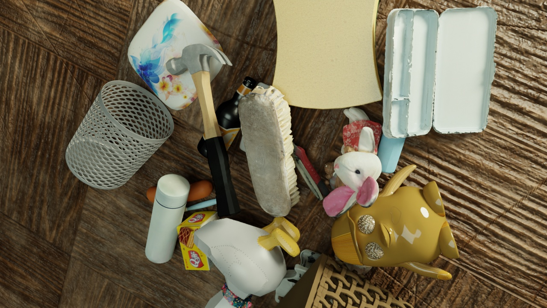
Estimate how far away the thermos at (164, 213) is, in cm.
85.5
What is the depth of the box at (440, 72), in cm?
64.2
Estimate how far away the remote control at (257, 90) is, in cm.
78.7
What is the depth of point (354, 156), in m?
0.639
